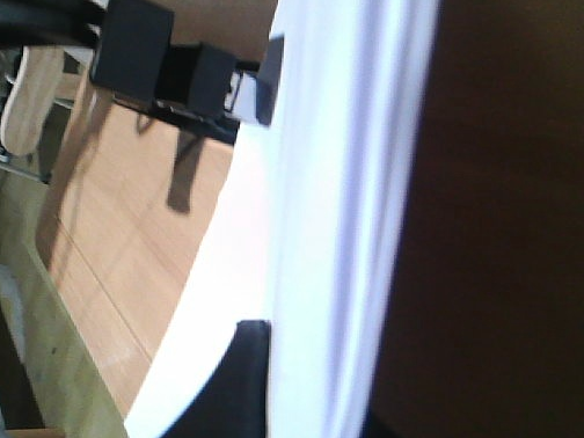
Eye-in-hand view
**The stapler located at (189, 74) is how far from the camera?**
0.213 m

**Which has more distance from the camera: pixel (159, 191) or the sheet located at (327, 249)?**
pixel (159, 191)

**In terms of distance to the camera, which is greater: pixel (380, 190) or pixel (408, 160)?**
pixel (408, 160)

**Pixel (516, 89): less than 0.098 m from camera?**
no

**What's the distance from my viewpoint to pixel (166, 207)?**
0.330 m

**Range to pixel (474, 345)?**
0.178 m

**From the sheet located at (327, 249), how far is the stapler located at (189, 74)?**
0.158 m

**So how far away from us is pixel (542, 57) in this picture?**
0.175 m

